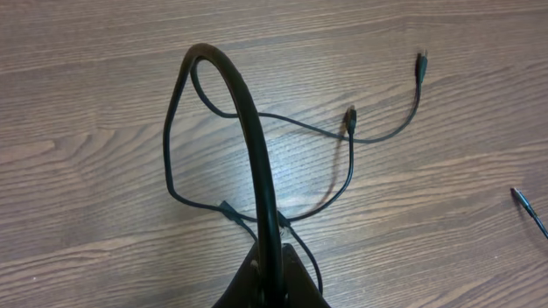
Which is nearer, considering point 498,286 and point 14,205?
point 14,205

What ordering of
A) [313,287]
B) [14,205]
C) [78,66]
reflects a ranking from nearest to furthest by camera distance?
[313,287] < [14,205] < [78,66]

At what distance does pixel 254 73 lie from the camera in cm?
37.1

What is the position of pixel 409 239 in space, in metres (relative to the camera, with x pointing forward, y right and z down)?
(0.365, 0.176, 0.111)

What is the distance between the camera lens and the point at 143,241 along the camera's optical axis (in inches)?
12.61

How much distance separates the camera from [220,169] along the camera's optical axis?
0.345 metres

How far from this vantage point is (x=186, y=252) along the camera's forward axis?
0.325 m

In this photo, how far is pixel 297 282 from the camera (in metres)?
0.065

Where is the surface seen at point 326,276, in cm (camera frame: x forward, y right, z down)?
(34.3, 6.4, 14.9)

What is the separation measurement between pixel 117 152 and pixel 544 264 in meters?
0.581

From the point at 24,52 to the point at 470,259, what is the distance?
24.21 inches

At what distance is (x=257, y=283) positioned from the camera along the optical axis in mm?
66

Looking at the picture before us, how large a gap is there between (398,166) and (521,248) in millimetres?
209

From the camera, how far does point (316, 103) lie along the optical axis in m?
0.376

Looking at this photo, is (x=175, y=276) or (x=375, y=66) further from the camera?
(x=375, y=66)

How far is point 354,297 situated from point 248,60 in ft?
1.072

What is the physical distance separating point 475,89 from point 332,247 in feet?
1.042

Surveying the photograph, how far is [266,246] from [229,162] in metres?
0.280

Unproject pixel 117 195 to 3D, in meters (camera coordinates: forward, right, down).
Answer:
(0.324, -0.178, 0.047)

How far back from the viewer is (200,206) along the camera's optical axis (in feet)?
1.098

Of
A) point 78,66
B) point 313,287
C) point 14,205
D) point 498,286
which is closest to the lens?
point 313,287

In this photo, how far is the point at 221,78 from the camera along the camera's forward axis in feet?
1.193

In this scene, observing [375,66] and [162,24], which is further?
[375,66]
